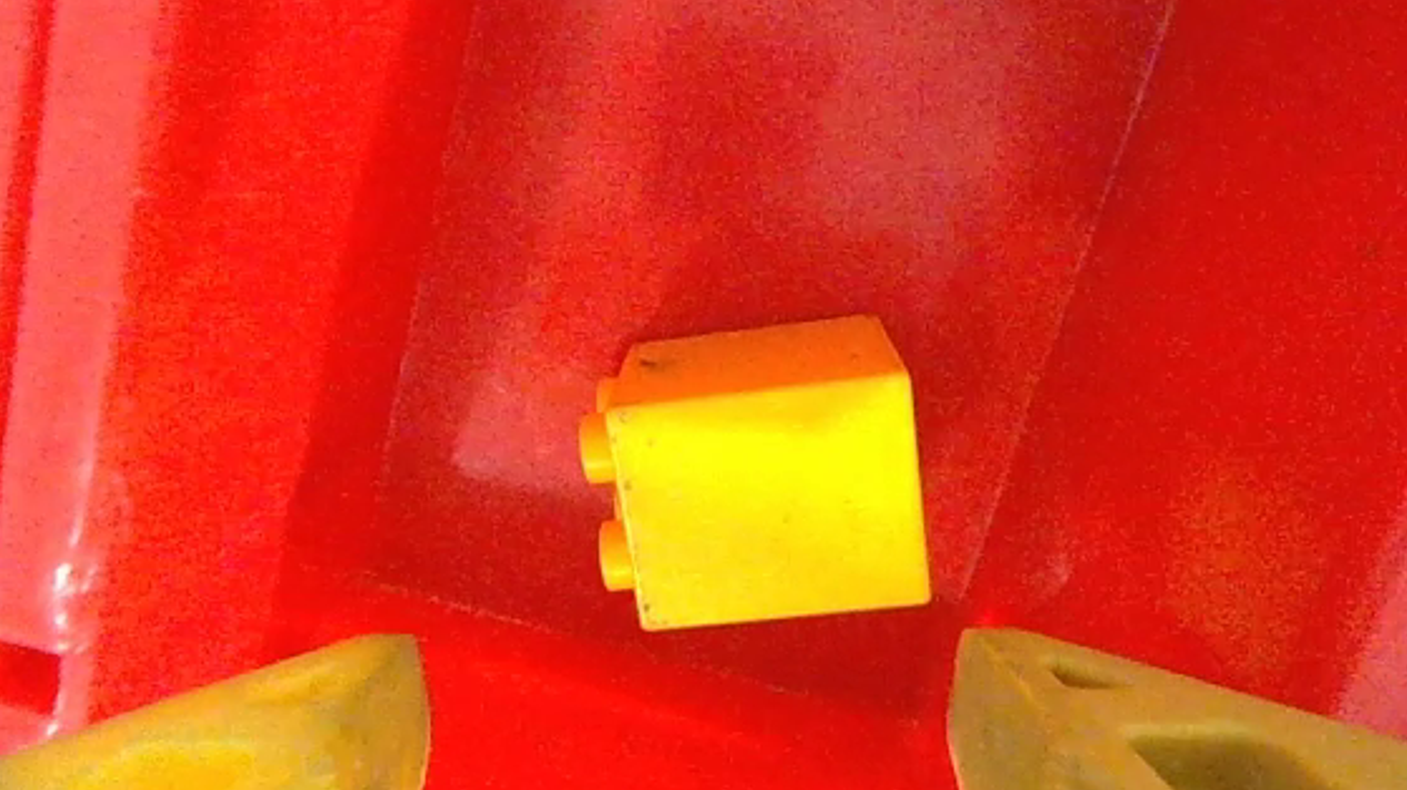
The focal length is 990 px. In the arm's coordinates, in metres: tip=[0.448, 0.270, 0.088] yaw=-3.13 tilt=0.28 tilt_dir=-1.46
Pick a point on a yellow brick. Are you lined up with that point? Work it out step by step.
Yellow brick: pixel (758, 451)
Spot straight below the gripper: (692, 536)
Gap right in the image ≈ 0.009 m
Gap up in the image ≈ 0.012 m
Image right, in the arm's axes = (cos(yaw), sin(yaw)) = (cos(-3.13), sin(-3.13)) = (-1.000, -0.012)
Image up, in the arm's axes = (-sin(yaw), cos(yaw)) = (0.012, -1.000)
Move = gap right × image right + gap up × image up = 0.009 × (-1.000, -0.012) + 0.012 × (0.012, -1.000) = (-0.009, -0.012) m
New position = tip + move = (0.448, 0.270) + (-0.009, -0.012) = (0.439, 0.258) m
Length of the move = √((-0.009)² + (-0.012)²) = 0.015 m
Lined up (within 0.02 m)? 0.015 < 0.02, so yes
